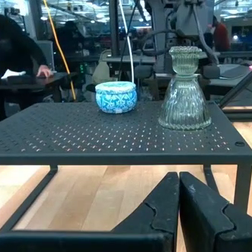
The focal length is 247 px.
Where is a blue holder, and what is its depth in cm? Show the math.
Location: (115, 97)
Edge pixels: (95, 97), (136, 97)
Span in the image = 136 - 95 = 41 px
Physical span ≈ 6.4 cm
Depth = focal length * physical span / span in the image = 247 * 6.4 / 41 = 38.6 cm
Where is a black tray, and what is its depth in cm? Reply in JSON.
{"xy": [91, 137], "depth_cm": 29.0}
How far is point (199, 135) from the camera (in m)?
0.288
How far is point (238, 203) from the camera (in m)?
0.265
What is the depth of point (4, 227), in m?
0.348
